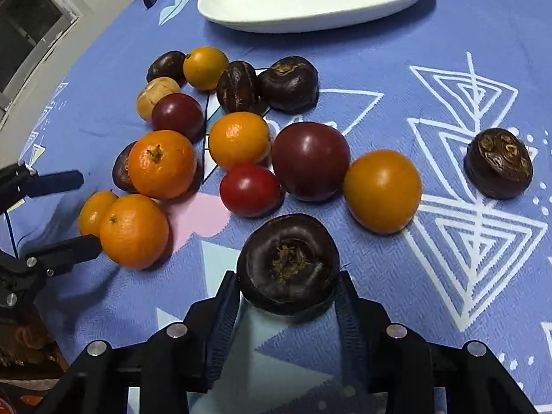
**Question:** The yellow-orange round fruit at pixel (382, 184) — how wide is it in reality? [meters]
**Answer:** about 0.036 meters

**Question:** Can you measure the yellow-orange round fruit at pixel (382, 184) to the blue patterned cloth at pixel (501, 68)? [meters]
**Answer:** about 0.162 meters

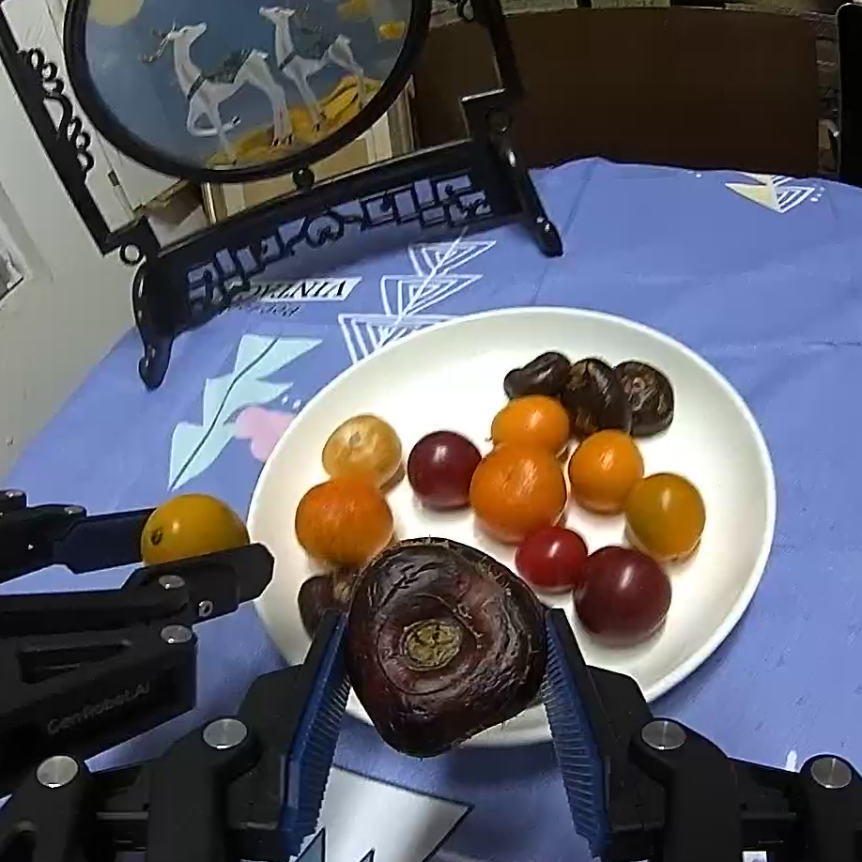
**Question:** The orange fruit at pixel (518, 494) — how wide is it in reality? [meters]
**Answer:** about 0.043 meters

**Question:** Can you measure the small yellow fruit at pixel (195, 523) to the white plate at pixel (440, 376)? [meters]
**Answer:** about 0.213 meters

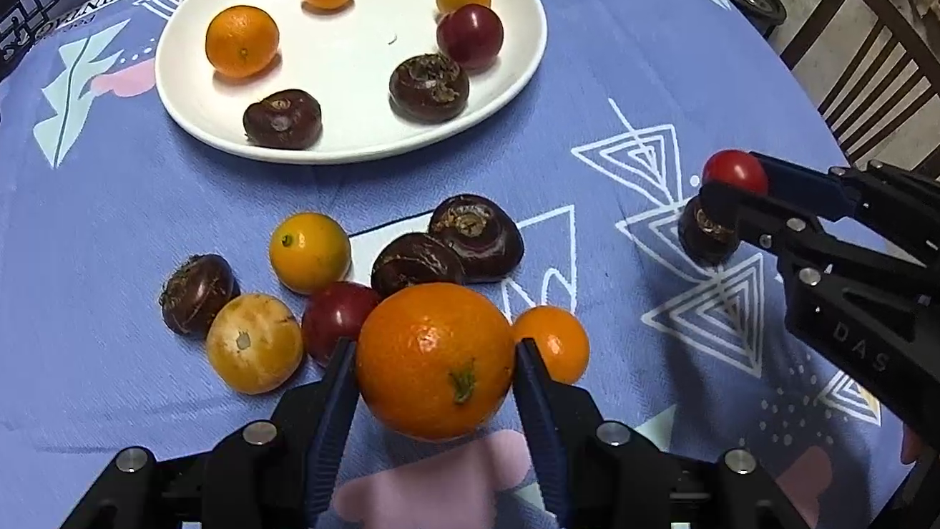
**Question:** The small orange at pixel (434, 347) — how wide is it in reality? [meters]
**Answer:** about 0.040 meters

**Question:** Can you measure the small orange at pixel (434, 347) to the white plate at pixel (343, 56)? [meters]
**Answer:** about 0.221 meters

